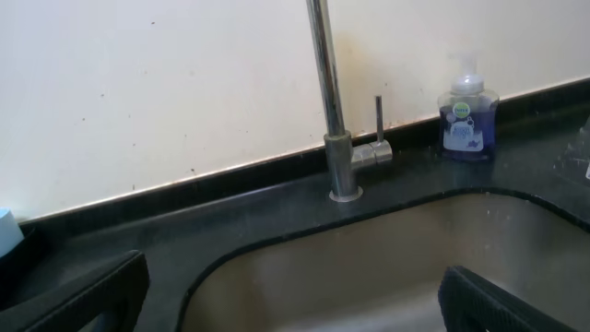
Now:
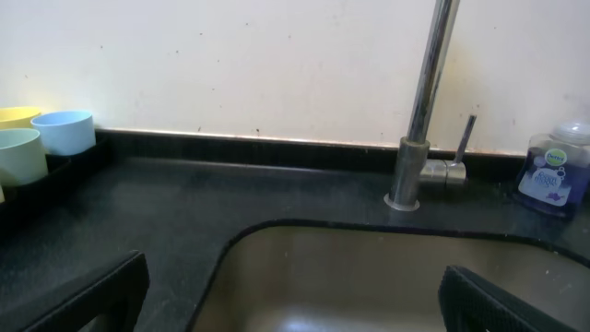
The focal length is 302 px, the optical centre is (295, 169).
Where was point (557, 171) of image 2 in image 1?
[467, 122]
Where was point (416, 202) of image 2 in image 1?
[358, 189]
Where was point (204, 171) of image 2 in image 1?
[150, 228]
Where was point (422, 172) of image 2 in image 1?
[353, 161]
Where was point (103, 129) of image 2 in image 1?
[29, 220]
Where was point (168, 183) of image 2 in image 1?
[114, 252]
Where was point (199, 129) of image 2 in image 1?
[134, 187]
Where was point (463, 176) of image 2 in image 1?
[389, 152]
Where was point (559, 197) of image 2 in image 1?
[476, 143]
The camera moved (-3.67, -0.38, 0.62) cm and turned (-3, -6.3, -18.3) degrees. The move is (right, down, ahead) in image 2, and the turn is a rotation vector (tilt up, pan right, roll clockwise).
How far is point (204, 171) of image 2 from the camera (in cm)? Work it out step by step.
Same point in image 1: (150, 228)
Lens distortion: small
Corrected for the turn = (150, 228) rotated by (3, 6.3, 18.3) degrees = (181, 169)
Parallax in x = 181 - 204 = -23 px
Pixels from centre = 181 - 295 = -114 px
Depth = (focal length * move right - pixels from centre * move ahead) / parallax = (302 * (-3.67) - (-114) * 0.62) / (-23) = (-1108.34 - (-70.68)) / (-23) = -1037.66 / (-23) = 45.1 cm
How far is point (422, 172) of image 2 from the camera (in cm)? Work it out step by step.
Same point in image 1: (353, 161)
Lens distortion: small
Corrected for the turn = (353, 161) rotated by (3, 6.3, 18.3) degrees = (390, 170)
Parallax in x = 390 - 422 = -32 px
Pixels from centre = 390 - 295 = 95 px
Depth = (focal length * move right - pixels from centre * move ahead) / parallax = (302 * (-3.67) - 95 * 0.62) / (-32) = (-1108.34 - 58.9) / (-32) = -1167.24 / (-32) = 36.5 cm
